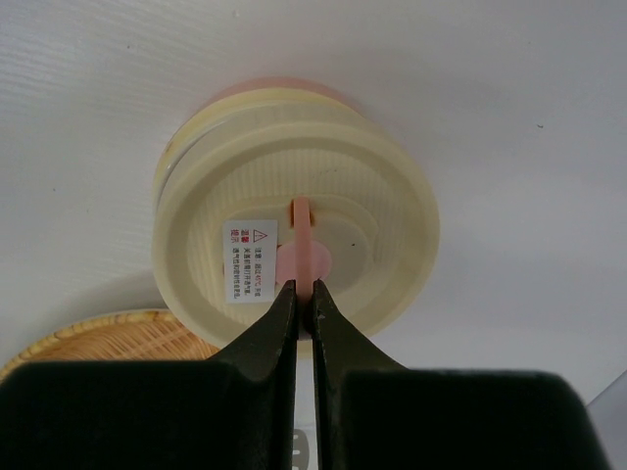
1. What's the range from the camera to the lid located at (377, 211) in centimetres?
14.5 centimetres
2. Guess how far the point at (375, 68) is from the lens. Report lengths in centimetres.
18.6 centimetres
3. Of the point at (252, 298) and the point at (205, 196), which one is farther from the camera?
the point at (252, 298)
4. Depth reading at the point at (373, 98) in centimetres?
19.3 centimetres
5. How far back is the point at (78, 142) relative to the point at (255, 294), as seen by the camera in centimetres?
3.0 centimetres
6. Distance of the point at (575, 140) from the lens in centimetres?
21.5 centimetres
7. Could you tell me how far apart the lid located at (377, 211) and the point at (78, 142) really are in centimetres?
15.6 centimetres
